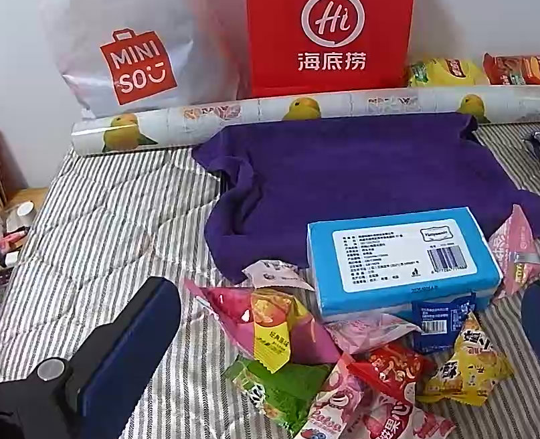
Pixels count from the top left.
In terms of distance to the camera, which is greater: the pink triangle pouch located at (x=516, y=247) or the slim pink-white packet located at (x=315, y=435)? -> the pink triangle pouch
In terms of distance to the camera, which is greater: the striped mattress located at (x=104, y=234) or the spot at pixel (x=328, y=393)? -> the striped mattress located at (x=104, y=234)
In terms of distance to the camera, which is greater: the purple towel located at (x=358, y=167) or the strawberry-print packet located at (x=393, y=431)? -> the purple towel
In terms of distance to the camera, which is greater: the spot at pixel (x=238, y=223) or the spot at pixel (x=185, y=104)? -> the spot at pixel (x=185, y=104)
In terms of distance to the camera, which is greater: the spot at pixel (x=354, y=400) or the spot at pixel (x=440, y=5)? -> the spot at pixel (x=440, y=5)
In terms of distance to the camera, which is greater: the spot at pixel (x=399, y=350) or the spot at pixel (x=290, y=18)? -> the spot at pixel (x=290, y=18)
